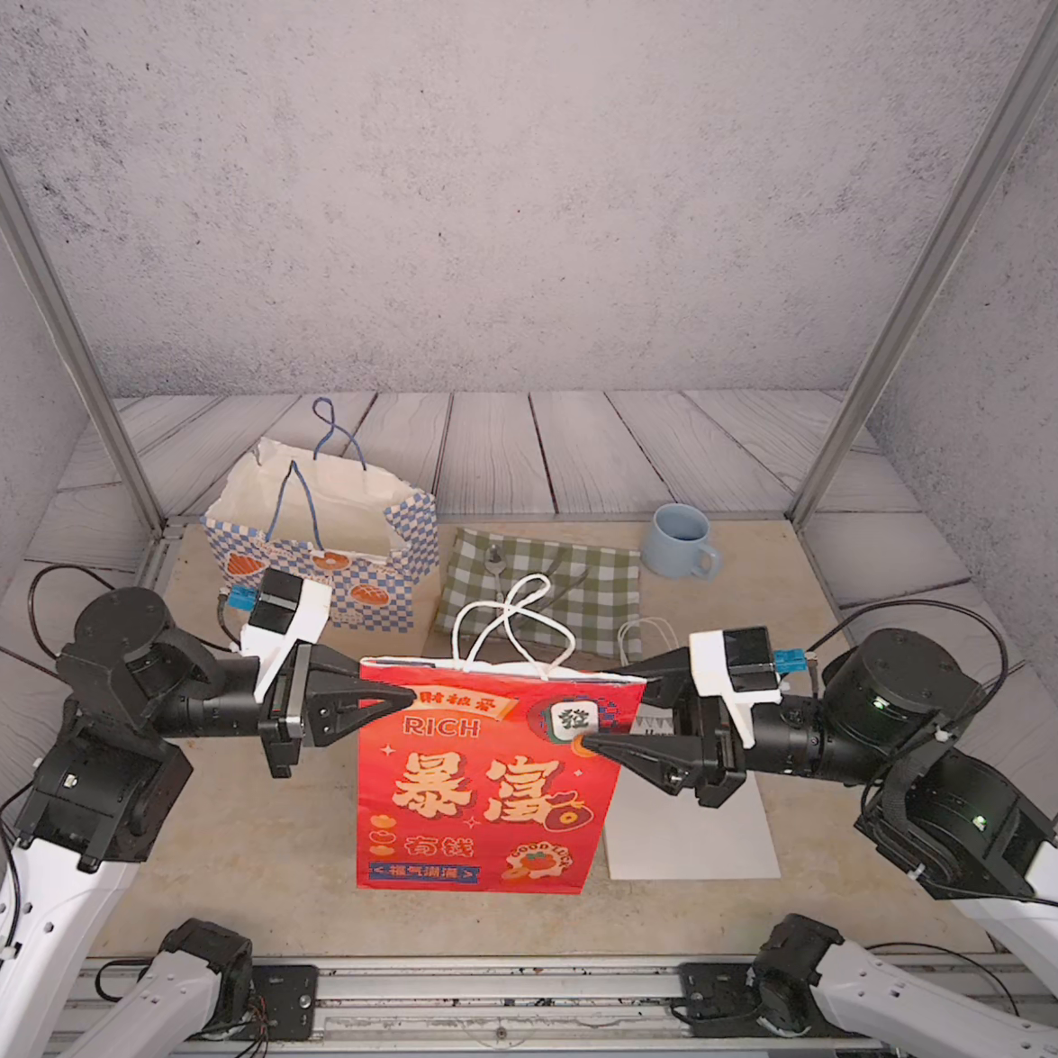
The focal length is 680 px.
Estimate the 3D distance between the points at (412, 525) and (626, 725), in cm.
47.7
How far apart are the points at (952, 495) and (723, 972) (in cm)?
67.6
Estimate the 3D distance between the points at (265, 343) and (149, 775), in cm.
74.5
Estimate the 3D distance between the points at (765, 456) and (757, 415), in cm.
9.2
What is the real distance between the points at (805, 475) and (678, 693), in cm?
87.1
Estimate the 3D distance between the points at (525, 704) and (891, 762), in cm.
23.4
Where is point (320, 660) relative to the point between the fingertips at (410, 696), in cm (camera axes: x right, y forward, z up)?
-6.4, -1.3, 2.8
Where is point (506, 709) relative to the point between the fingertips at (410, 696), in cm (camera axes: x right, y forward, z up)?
7.2, 0.7, -1.1
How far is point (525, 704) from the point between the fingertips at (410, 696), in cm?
8.6
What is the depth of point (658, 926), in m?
0.805
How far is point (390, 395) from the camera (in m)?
1.084
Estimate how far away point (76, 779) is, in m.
0.434
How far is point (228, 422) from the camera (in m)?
1.122
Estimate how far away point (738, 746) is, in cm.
44.8
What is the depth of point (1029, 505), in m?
0.786
